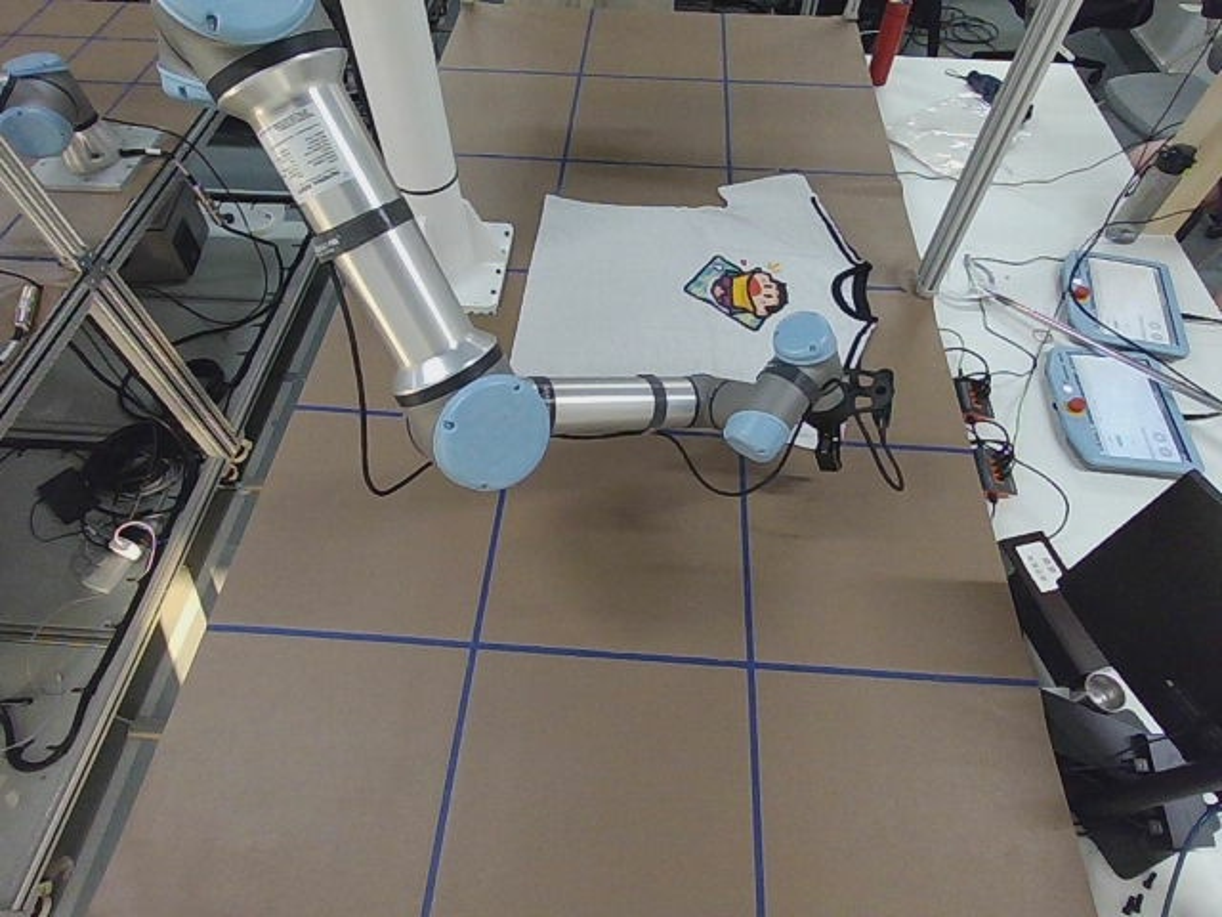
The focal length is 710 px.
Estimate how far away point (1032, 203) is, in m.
1.793
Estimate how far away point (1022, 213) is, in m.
1.773
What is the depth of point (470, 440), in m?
0.663
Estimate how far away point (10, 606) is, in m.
1.812
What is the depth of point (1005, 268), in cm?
165.0
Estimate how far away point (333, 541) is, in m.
1.118
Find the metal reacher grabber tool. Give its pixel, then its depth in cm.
(980, 279), 162.1 cm
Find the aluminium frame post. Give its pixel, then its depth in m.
(1037, 39), 1.028 m
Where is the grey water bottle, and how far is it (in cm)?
(1156, 172), 162.0 cm
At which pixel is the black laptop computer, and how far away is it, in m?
(1144, 602), 0.882 m
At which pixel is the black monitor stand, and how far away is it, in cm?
(1129, 789), 90.9 cm
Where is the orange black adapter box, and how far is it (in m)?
(972, 392), 1.384 m
